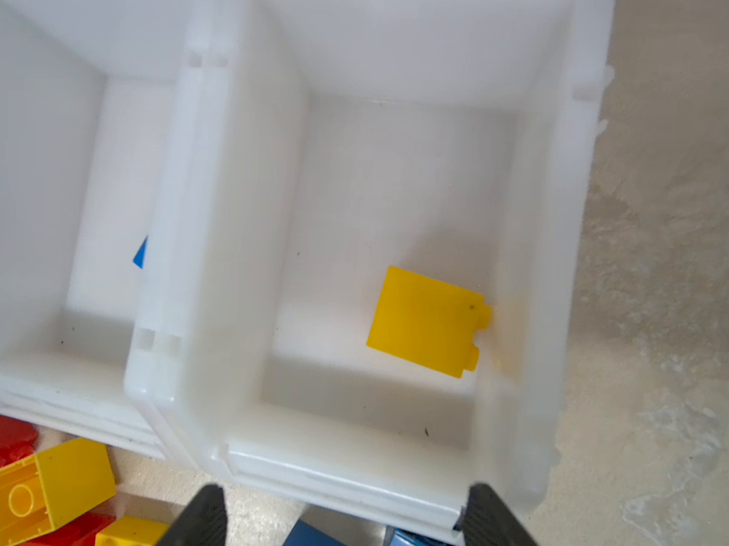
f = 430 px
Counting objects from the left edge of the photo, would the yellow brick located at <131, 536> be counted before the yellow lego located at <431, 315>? yes
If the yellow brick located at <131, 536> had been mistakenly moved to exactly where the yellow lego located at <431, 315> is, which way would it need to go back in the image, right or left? left
